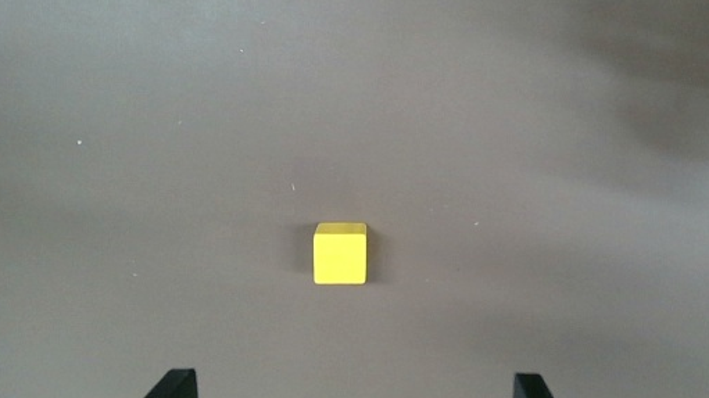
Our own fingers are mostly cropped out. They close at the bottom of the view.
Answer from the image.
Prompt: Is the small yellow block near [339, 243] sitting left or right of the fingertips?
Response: Pretty sure it's left.

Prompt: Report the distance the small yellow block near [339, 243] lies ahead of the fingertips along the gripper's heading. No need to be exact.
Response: 35 centimetres forward.

